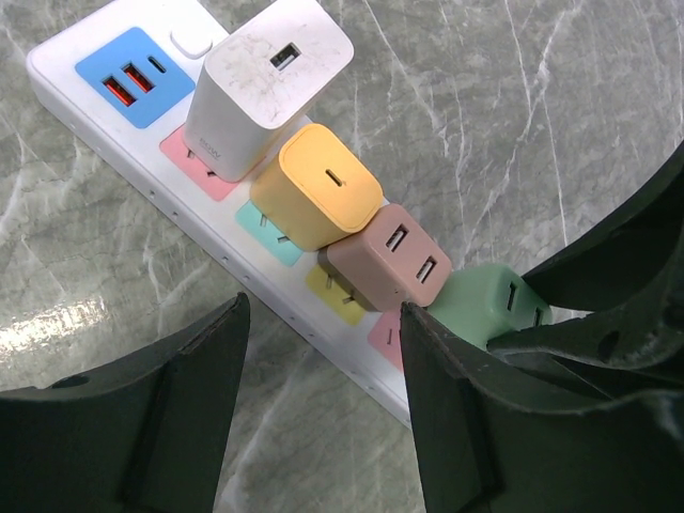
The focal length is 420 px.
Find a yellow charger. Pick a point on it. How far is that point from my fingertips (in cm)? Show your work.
Where the fingertips would meet: pixel (323, 309), depth ≈ 14.9 cm
Yellow charger: pixel (316, 191), depth ≈ 15.4 cm
Forward = object depth - fingertip depth = 15.4 - 14.9 = 0.5 cm
Right of the fingertips ≈ -0.3 cm
Down from the fingertips ≈ -4.2 cm
Straight-line distance = √(forward² + right² + down²) = √(0.5² + (-0.3)² + (-4.2)²) = 4.2 cm
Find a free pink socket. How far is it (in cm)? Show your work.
Pixel: (172, 146)
Edge pixels: (170, 136), (226, 195)
Span in pixels = √((226 - 170)² + (195 - 136)²) = 81 px
Actual span ≈ 3.3 cm
Distance from the camera = focal length × actual span / span in pixels = 420 × 3.3 / 81 = 17.1 cm
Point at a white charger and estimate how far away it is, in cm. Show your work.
Pixel: (264, 75)
Edge pixels: (217, 46), (299, 115)
Span in pixels = √((299 - 217)² + (115 - 46)²) = 107 px
Actual span ≈ 3.3 cm
Distance from the camera = focal length × actual span / span in pixels = 420 × 3.3 / 107 = 13.0 cm
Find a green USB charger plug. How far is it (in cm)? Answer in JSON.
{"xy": [485, 301], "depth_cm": 15.8}
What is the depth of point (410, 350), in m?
0.131
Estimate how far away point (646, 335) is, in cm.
8.1
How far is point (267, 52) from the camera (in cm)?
13.9
